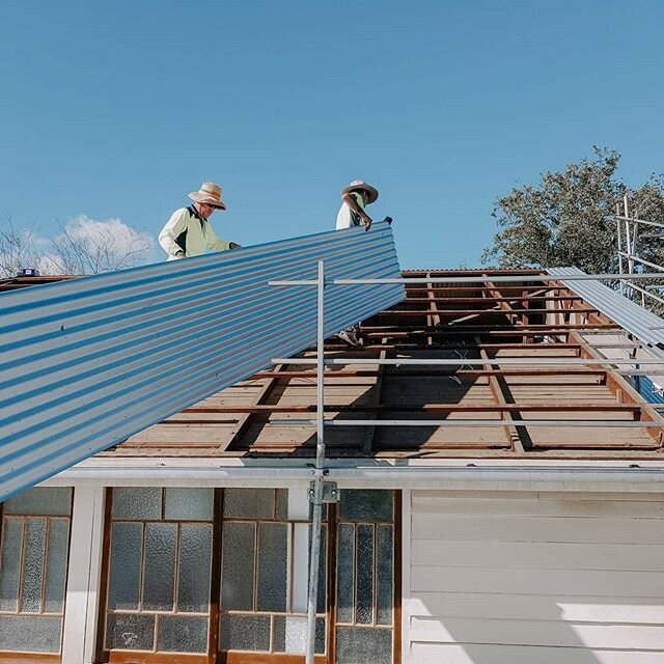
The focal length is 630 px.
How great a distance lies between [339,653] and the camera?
5215 millimetres

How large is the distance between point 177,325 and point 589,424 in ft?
9.45

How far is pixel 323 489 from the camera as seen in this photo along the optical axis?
4168 millimetres

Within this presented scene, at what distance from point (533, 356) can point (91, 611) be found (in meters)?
4.83

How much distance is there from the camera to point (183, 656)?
5344 mm

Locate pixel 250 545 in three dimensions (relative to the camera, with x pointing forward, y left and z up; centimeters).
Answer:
(548, 71, -185)

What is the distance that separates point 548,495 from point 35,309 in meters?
4.09

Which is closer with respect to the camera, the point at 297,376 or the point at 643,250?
the point at 297,376

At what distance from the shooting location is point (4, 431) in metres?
2.37

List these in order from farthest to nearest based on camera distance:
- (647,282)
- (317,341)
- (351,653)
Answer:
(647,282) → (351,653) → (317,341)

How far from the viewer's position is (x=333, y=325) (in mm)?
5047

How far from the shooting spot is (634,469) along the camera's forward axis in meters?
4.24

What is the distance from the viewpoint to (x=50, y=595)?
5598 millimetres

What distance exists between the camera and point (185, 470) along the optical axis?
4480mm

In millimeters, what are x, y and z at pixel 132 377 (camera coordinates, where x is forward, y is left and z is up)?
(3100, 981, -222)

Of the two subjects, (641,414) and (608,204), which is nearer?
(641,414)

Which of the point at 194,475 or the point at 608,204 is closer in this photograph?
the point at 194,475

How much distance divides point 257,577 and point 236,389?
173 centimetres

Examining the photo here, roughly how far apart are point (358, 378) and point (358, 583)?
1900 millimetres

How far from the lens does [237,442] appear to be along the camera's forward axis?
4.98 metres

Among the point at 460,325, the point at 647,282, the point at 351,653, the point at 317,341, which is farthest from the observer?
the point at 647,282

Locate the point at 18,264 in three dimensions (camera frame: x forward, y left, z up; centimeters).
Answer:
(2717, 1351, 293)

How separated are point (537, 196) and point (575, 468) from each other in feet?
77.0
